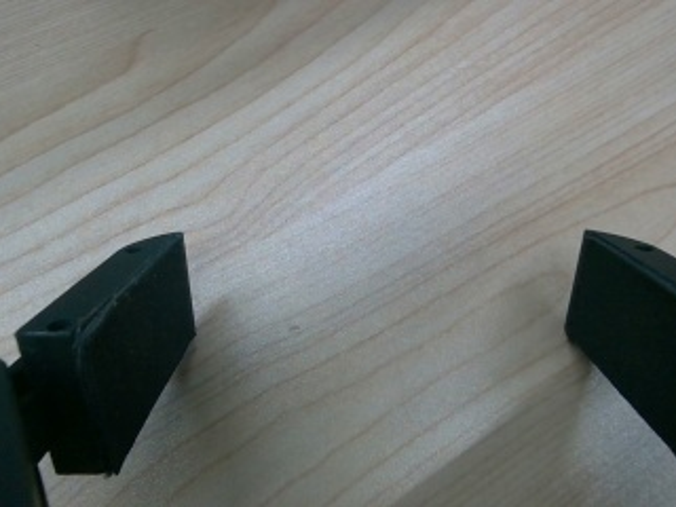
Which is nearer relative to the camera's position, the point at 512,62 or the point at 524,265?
the point at 524,265

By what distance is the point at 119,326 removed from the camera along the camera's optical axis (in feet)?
0.247

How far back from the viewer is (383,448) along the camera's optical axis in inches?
4.42

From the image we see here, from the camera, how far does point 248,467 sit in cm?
11.1

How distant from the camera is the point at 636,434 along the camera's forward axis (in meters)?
0.112

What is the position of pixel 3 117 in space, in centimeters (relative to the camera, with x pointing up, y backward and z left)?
(4.7, -16.0, 11.6)

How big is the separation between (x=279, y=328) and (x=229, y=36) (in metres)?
0.117

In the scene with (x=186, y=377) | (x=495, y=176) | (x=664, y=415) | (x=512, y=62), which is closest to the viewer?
(x=664, y=415)

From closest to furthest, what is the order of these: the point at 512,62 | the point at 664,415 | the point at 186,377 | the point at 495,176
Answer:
1. the point at 664,415
2. the point at 186,377
3. the point at 495,176
4. the point at 512,62

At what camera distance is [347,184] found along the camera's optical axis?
145 mm

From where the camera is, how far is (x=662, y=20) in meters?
0.175

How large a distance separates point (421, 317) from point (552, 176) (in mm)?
65

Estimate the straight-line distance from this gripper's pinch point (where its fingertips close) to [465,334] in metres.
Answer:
0.030

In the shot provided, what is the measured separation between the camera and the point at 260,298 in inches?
5.11

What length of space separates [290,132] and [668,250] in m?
0.123

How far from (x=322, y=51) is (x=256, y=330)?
10.7 cm

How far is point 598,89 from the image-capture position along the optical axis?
160mm

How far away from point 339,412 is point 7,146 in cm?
14.0

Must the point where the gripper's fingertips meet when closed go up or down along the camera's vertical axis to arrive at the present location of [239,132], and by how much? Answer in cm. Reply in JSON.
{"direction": "up", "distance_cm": 4.9}

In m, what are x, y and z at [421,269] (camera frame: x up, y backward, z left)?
(-0.005, -0.133, -0.024)

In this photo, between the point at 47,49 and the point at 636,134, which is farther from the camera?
the point at 47,49

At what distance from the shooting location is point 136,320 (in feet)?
0.263

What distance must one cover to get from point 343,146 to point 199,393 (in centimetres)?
8.7

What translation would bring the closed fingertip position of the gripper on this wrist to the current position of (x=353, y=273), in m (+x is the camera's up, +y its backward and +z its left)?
(0.002, -0.019, 0.007)

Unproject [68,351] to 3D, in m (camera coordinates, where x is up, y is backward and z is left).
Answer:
(-0.014, -0.066, 0.039)

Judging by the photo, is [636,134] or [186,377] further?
[636,134]

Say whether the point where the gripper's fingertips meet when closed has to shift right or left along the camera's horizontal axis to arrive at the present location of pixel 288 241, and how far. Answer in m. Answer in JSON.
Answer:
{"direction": "left", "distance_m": 0.026}
